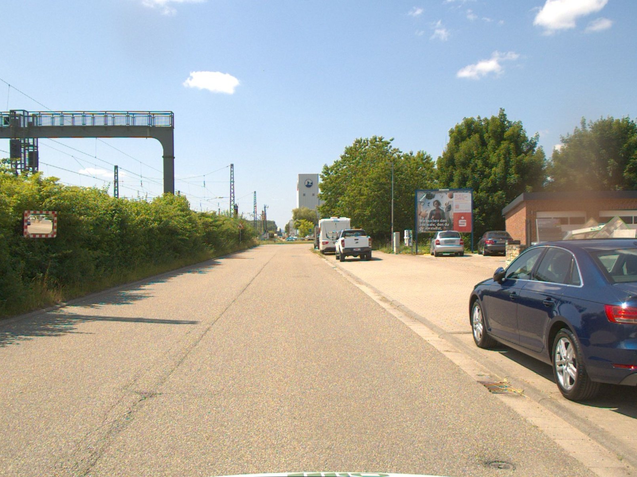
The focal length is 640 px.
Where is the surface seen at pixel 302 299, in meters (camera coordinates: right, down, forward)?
(-0.38, 1.39, 15.45)

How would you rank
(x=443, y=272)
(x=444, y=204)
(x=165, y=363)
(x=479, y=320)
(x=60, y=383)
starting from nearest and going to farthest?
(x=60, y=383) < (x=165, y=363) < (x=479, y=320) < (x=443, y=272) < (x=444, y=204)

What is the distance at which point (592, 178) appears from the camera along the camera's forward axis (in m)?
44.5

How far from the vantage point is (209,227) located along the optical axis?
136 feet

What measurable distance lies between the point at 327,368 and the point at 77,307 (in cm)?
759

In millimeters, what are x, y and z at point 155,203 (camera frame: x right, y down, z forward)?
(-7493, -1539, 29438)

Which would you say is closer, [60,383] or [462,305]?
[60,383]

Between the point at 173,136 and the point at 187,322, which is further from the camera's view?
the point at 173,136

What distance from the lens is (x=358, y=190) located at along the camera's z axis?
5617cm

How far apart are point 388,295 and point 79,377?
1041 cm

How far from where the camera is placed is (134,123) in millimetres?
44042

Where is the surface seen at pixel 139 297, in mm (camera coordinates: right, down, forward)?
(-4322, 1360, 15426)

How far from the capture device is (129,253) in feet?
71.4

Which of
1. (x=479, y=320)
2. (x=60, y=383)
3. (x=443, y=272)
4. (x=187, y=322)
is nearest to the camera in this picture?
(x=60, y=383)

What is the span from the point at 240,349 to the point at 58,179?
27.0 feet

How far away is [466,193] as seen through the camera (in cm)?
4345

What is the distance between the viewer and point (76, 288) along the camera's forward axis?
14.6 meters

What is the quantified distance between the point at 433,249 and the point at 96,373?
33858 mm

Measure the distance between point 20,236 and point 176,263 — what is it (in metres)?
13.6

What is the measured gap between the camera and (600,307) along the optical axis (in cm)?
554

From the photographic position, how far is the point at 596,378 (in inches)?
228

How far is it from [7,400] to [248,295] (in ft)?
34.6

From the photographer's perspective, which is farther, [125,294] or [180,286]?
[180,286]
